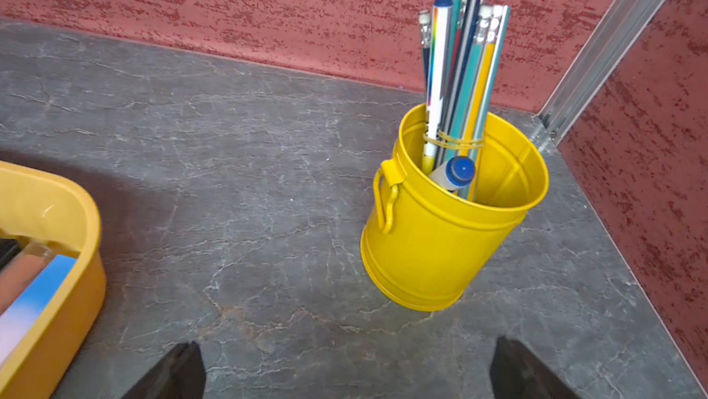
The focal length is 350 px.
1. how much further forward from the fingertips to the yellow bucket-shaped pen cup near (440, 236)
Roughly 104 millimetres ahead of the tips.
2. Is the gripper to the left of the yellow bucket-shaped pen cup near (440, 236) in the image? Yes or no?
yes
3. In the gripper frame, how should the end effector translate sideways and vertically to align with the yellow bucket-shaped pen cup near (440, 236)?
Move the gripper 56 millimetres right and 39 millimetres down.
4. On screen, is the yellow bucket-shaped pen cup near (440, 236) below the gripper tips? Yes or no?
No.
